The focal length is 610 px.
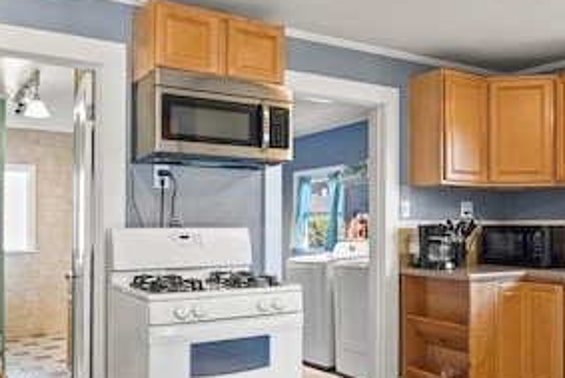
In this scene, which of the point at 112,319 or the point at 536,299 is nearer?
the point at 112,319

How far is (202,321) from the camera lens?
8.72 feet

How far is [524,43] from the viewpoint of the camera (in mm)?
4074

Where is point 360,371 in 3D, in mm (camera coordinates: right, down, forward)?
(607, 1409, 4646)

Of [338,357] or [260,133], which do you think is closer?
[260,133]

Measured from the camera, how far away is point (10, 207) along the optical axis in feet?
21.8

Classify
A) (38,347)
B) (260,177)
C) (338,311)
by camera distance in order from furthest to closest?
(38,347)
(338,311)
(260,177)

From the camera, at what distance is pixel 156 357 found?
2564mm

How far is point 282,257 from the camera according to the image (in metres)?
6.42

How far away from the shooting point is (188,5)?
3.34 meters

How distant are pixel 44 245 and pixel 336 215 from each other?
10.6ft

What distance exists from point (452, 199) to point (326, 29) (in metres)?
1.64

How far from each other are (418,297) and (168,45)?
2384 mm

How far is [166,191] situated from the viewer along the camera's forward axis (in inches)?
133

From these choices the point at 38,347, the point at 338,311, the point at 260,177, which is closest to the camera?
the point at 260,177

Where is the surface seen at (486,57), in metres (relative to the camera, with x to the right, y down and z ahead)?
(1.49, -0.96, 4.43)

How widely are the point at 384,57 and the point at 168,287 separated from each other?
2314 mm

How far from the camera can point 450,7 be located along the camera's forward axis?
3.39 metres

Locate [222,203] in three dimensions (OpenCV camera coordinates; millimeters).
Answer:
(-346, 84, 3541)

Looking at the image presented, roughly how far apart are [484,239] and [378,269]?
3.28 feet

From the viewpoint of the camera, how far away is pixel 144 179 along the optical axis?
130 inches

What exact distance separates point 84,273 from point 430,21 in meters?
2.45
